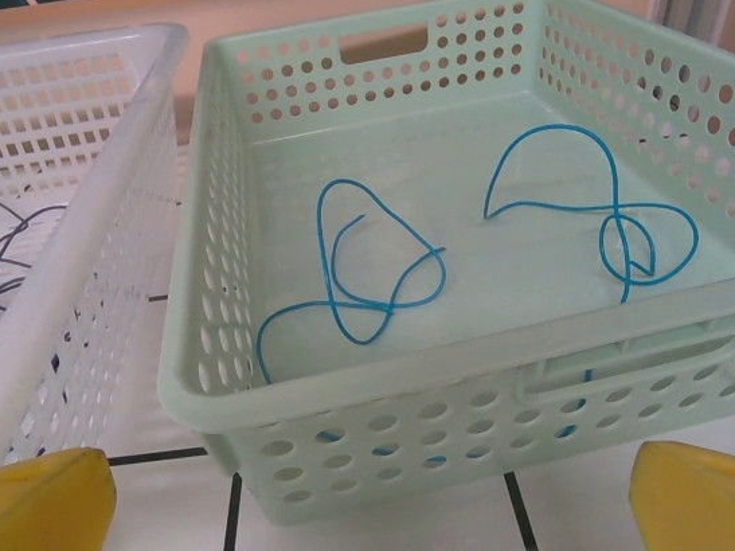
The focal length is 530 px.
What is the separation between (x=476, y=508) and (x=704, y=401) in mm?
87

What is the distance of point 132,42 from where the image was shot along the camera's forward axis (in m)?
0.312

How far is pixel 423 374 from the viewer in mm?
124

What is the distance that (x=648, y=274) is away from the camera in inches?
9.92

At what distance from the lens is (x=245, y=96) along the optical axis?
0.392 meters

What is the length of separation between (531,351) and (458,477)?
7.5cm

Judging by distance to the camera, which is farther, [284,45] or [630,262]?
[284,45]

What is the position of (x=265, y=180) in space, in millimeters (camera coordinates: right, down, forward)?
(-70, -65, 365)

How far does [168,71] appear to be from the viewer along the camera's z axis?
267 mm

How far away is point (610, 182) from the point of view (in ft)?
1.048

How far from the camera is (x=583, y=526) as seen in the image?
17.2 cm

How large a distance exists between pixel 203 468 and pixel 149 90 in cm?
17.3

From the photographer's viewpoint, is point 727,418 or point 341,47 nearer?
point 727,418

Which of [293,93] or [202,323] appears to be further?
[293,93]

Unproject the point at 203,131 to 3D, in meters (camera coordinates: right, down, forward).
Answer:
(-0.078, -0.069, 0.252)

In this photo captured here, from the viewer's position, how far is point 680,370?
15.9 cm

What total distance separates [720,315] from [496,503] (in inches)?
3.72
